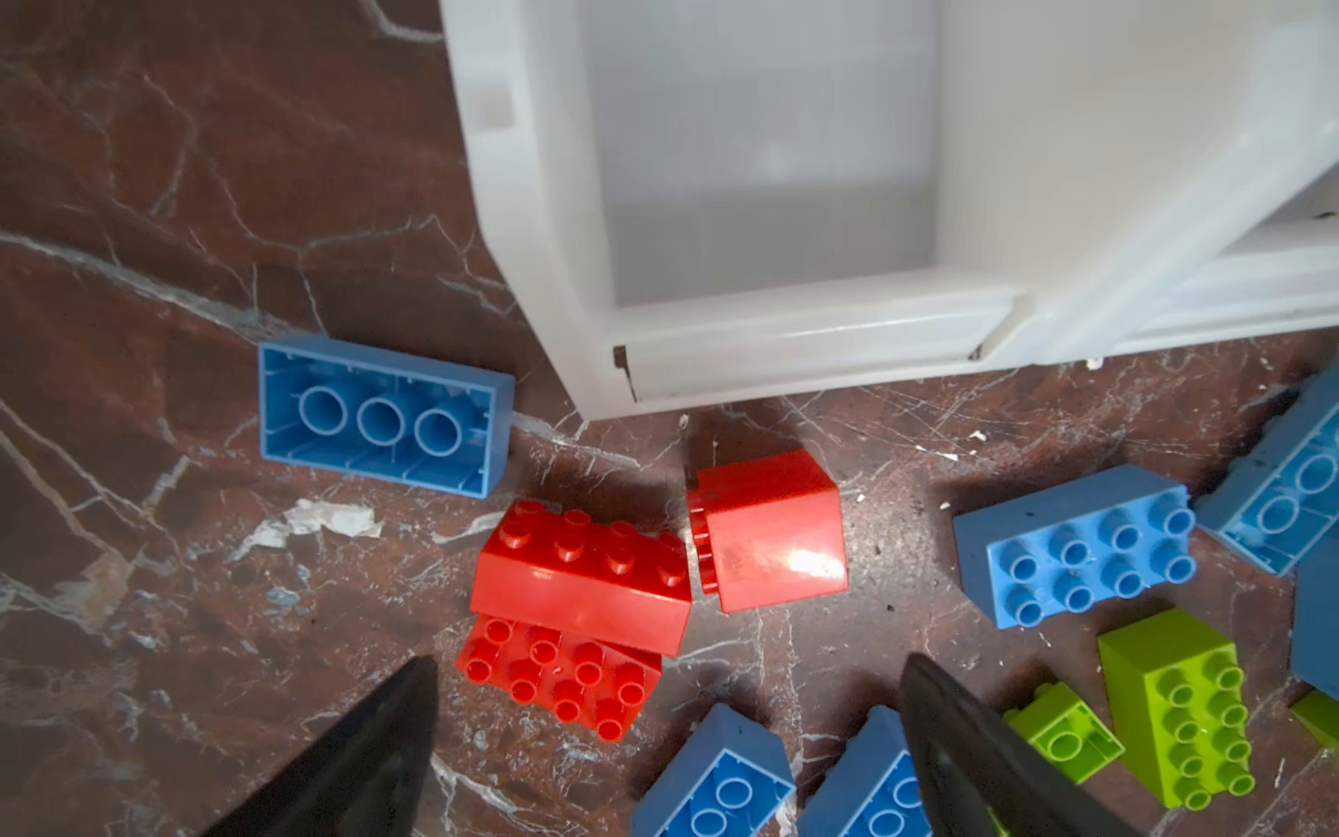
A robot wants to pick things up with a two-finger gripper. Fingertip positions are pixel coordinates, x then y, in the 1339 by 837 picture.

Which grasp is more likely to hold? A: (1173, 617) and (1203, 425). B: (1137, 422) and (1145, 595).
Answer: B

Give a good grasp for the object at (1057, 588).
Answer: [[1041, 630], [1057, 438]]

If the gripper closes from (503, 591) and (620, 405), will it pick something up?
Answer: No

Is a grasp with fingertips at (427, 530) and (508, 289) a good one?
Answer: No

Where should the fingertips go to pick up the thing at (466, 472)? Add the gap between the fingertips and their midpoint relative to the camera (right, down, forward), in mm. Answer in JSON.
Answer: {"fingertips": [[407, 490], [416, 312]], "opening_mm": 56, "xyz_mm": [-81, -3, 149]}

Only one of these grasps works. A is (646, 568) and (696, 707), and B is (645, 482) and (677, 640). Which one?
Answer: B

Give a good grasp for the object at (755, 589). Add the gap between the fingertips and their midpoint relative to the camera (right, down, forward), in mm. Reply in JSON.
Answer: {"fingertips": [[661, 450], [695, 631]], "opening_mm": 66, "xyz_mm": [4, 41, 161]}

